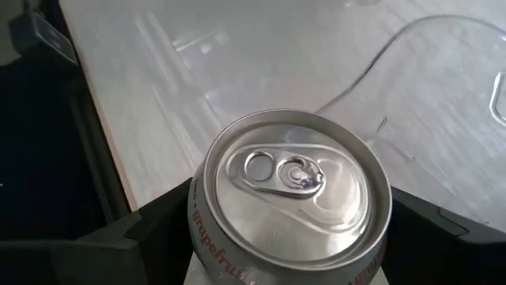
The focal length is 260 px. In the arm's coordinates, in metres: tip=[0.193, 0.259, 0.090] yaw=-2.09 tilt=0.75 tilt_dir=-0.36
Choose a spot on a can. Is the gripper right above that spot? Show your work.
Can: pixel (290, 197)
Where the gripper would land: (281, 187)
Offset right in the picture: about 0.005 m
Offset up in the picture: about -0.010 m
Picture right, in the arm's axes = (cos(yaw), sin(yaw)) = (cos(-2.09), sin(-2.09)) = (-0.496, -0.868)
Picture up, in the arm's axes = (-sin(yaw), cos(yaw)) = (0.868, -0.496)
Move = offset right * picture right + offset up * picture up = 0.005 * (-0.496, -0.868) + (-0.010) * (0.868, -0.496) = (-0.011, 0.001) m
Target = tip + move = (0.193, 0.259) + (-0.011, 0.001) = (0.182, 0.260) m
Length of the move = sqrt((-0.011)^2 + 0.001^2) = 0.011 m
Lined up (within 0.02 m)? 0.011 < 0.02, so yes
